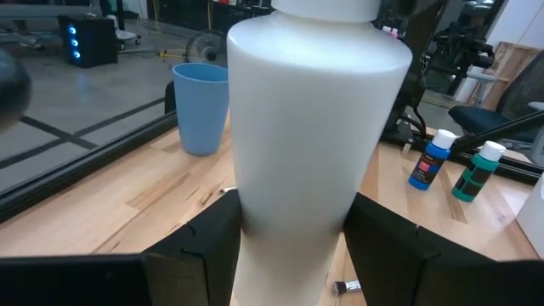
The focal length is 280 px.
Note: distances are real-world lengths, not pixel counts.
Measured point to point, the spot at (515,34) and the spot at (518,100) are 2222 millimetres apart.
Comparing the spot at (297,258) and the spot at (518,100), the more distant object is the spot at (518,100).
Of the spot at (327,168) and the spot at (176,122), the one in front from the camera's view is the spot at (327,168).
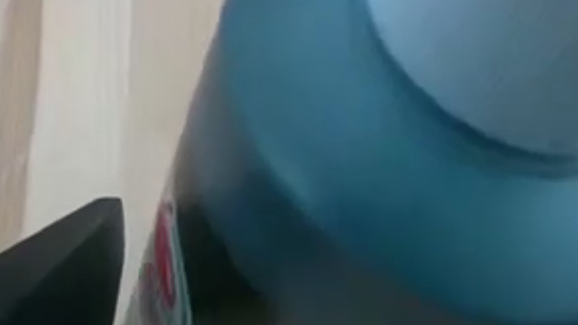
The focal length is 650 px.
Measured point to point, the spot at (93,317) and the spot at (33,315) are 20 millimetres apart.
Comparing the spot at (33,315) and the spot at (19,115), the more distant object is the spot at (19,115).
Of the spot at (63,247) and the spot at (51,153), the one in front from the camera's view is the spot at (63,247).
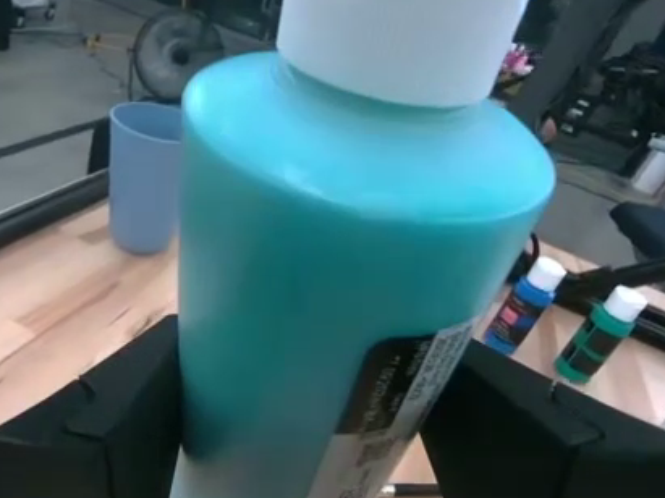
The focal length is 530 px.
Measured point to point, the spot at (249,42) and the spot at (473,369) are 4915 millimetres apart.
Comparing the spot at (617,89) and the spot at (67,47), the more distant object is the spot at (67,47).
Of the spot at (473,369) and the spot at (415,0), the one in front from the camera's view is the spot at (415,0).
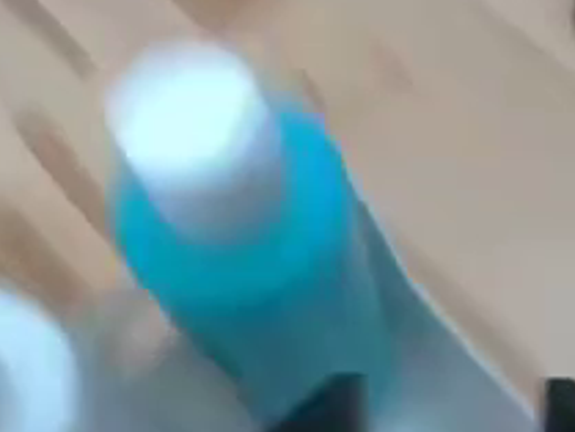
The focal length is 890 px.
Measured point to point, the spot at (138,213) and the spot at (535,75) are 218 millimetres apart.
Comparing the spot at (535,75) and the spot at (229,92), the more distant object is the spot at (535,75).
Of the spot at (138,213) and the spot at (28,180), the one in front from the camera's view is the spot at (138,213).
